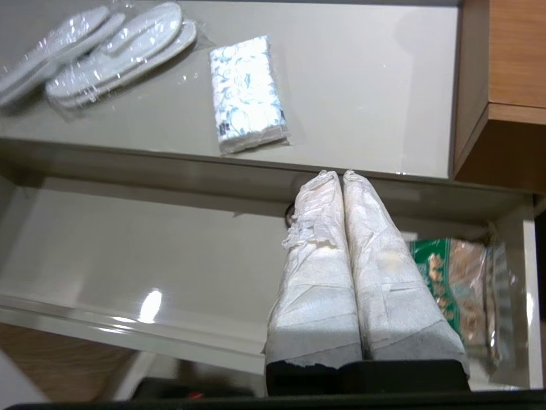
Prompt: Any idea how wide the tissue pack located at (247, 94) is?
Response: Approx. 98 mm.

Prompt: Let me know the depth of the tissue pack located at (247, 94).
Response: Approx. 537 mm.

